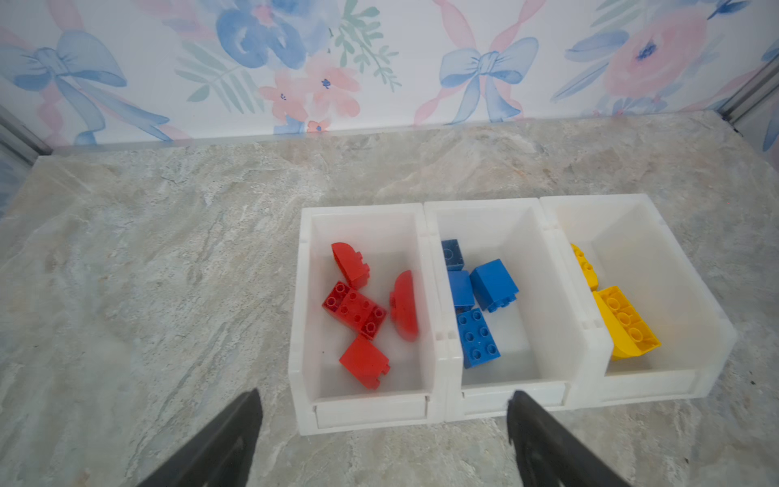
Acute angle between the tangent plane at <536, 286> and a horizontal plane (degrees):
87
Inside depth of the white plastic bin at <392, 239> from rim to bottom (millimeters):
79
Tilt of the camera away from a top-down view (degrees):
31
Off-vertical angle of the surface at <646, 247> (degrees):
2
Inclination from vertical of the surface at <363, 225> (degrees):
1
